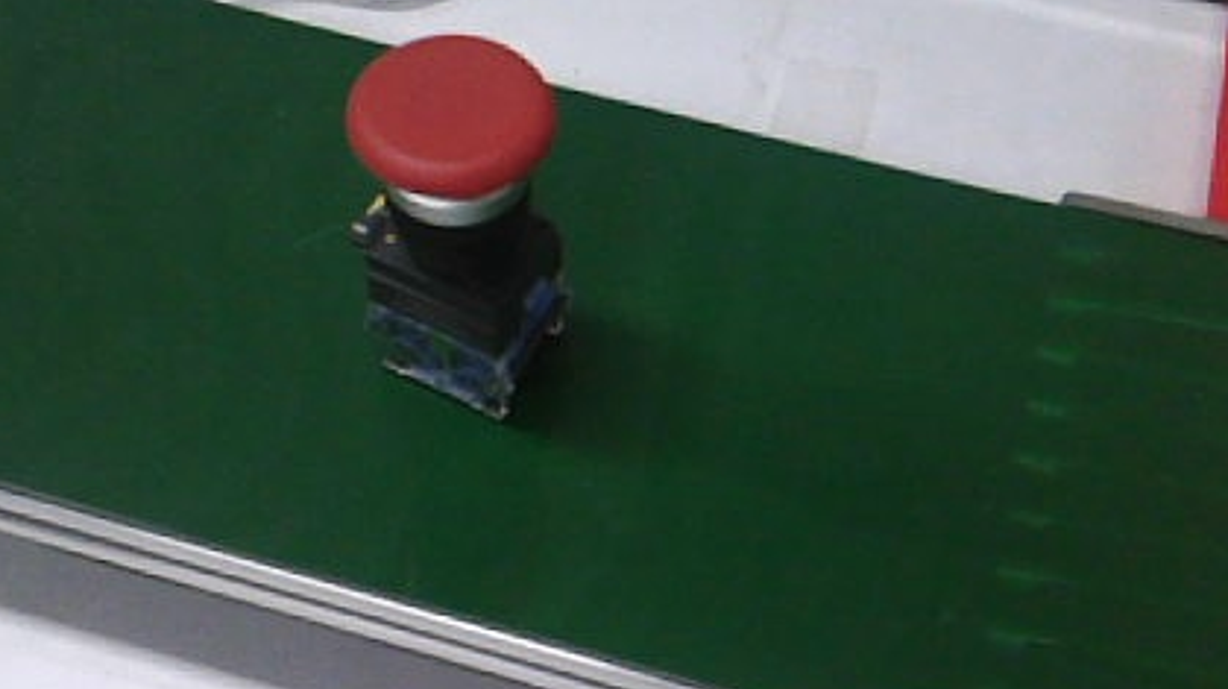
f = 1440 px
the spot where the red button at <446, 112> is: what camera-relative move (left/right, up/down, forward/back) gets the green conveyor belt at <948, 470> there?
10.5 centimetres to the left; 6.1 centimetres up; 5.9 centimetres back.
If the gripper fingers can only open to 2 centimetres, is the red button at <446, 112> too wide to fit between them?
Yes.
